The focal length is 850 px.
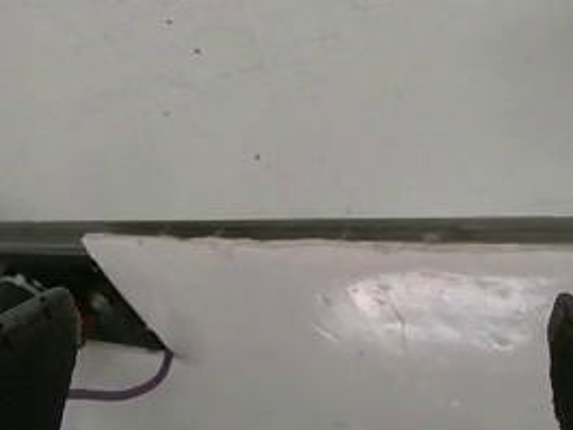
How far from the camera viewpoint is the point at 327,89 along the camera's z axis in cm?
37.8

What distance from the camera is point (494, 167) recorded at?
1.178ft

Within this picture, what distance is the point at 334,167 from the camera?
414 mm

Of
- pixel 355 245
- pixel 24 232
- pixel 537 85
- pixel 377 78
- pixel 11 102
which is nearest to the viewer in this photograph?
pixel 537 85

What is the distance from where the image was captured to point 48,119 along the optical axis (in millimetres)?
517

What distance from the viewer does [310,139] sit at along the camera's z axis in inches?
16.05

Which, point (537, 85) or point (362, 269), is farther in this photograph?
point (362, 269)

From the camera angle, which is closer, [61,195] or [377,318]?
[377,318]

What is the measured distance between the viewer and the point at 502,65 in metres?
0.319

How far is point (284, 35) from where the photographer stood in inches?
14.47

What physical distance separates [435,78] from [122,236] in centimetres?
29.1

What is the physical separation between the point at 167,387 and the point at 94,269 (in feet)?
0.487

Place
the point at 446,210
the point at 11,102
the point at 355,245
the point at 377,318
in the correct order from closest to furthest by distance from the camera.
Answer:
the point at 446,210
the point at 355,245
the point at 377,318
the point at 11,102

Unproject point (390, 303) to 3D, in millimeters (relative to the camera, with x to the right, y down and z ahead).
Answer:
(57, 49, 463)

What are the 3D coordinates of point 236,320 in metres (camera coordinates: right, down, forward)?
(-0.032, 0.070, 0.568)

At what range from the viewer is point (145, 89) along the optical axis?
44.7cm

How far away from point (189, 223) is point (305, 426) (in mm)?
206

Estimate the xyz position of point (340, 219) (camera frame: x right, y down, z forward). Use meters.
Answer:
(0.029, 0.002, 0.442)

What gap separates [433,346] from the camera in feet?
1.554

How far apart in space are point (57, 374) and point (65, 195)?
0.447 metres

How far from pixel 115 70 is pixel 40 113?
90 mm

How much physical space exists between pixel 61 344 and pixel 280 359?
44.4 cm
